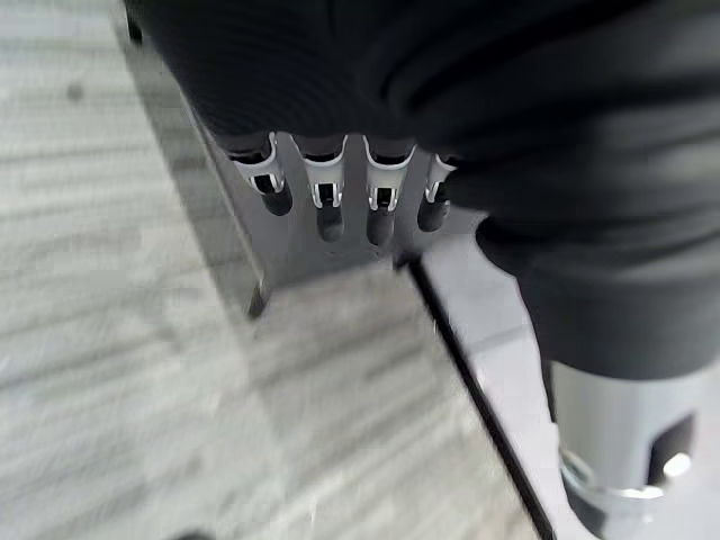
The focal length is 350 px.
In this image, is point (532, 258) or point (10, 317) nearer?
point (532, 258)

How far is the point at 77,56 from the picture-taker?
0.691 meters

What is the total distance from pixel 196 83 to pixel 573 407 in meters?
0.105

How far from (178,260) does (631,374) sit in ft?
2.270

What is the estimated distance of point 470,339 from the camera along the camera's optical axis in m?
0.853

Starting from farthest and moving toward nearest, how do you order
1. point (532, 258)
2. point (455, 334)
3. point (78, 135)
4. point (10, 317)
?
1. point (455, 334)
2. point (78, 135)
3. point (10, 317)
4. point (532, 258)

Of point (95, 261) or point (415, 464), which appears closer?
point (95, 261)

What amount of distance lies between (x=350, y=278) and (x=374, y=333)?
139 mm

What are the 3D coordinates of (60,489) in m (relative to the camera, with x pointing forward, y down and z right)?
(0.462, 0.264, -0.406)

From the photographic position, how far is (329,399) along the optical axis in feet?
2.280

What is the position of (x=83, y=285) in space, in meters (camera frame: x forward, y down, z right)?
(0.546, -0.009, -0.438)

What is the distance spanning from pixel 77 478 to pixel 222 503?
0.199 metres

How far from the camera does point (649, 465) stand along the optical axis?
6.9cm

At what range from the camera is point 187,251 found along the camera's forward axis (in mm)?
647

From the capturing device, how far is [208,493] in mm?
548

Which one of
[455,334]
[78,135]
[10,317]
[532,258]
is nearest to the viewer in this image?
[532,258]

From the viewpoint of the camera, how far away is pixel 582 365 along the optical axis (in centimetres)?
6.6

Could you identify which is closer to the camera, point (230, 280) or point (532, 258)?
point (532, 258)

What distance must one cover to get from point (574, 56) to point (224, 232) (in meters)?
0.730

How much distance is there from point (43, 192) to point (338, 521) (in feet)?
2.438

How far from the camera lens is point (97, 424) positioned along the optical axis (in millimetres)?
504

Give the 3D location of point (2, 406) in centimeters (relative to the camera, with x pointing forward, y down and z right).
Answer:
(45.6, 15.2, -47.7)

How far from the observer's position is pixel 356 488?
0.666m
